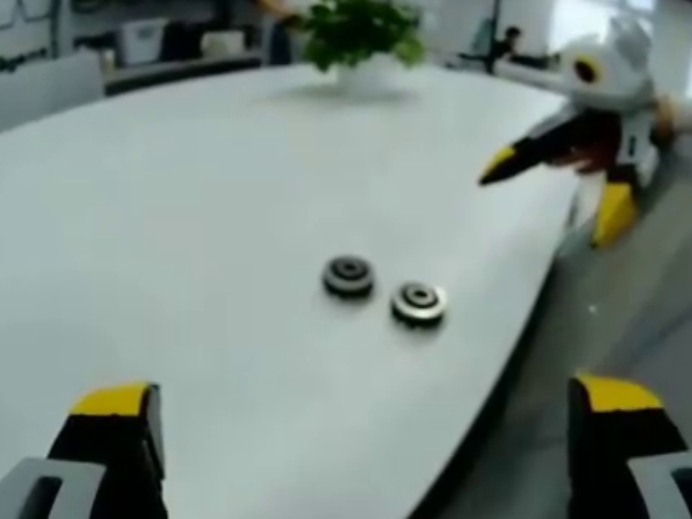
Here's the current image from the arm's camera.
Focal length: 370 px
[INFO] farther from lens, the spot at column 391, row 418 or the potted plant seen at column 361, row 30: The potted plant seen at column 361, row 30
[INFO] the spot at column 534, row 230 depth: 16.1 in
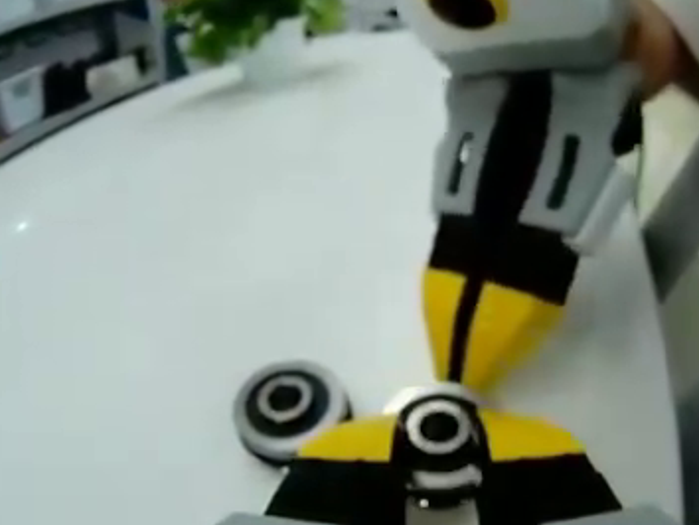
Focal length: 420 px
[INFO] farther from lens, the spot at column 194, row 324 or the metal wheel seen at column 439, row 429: The spot at column 194, row 324
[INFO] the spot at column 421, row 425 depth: 5.0 in
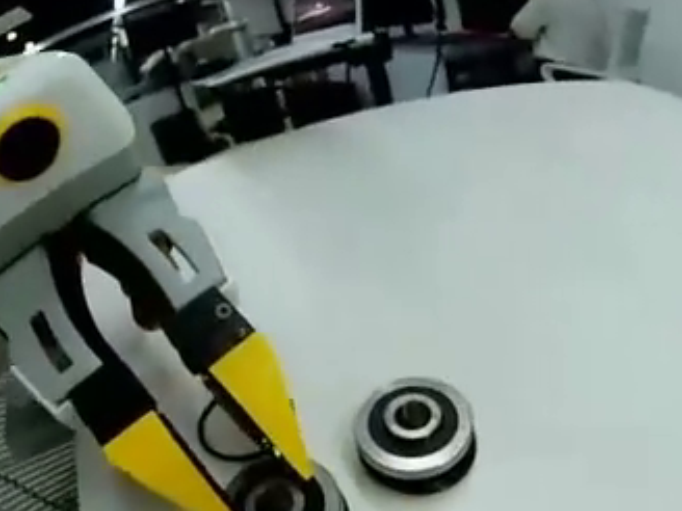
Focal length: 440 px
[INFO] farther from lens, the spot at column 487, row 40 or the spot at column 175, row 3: The spot at column 175, row 3
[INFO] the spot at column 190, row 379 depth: 8.1 in
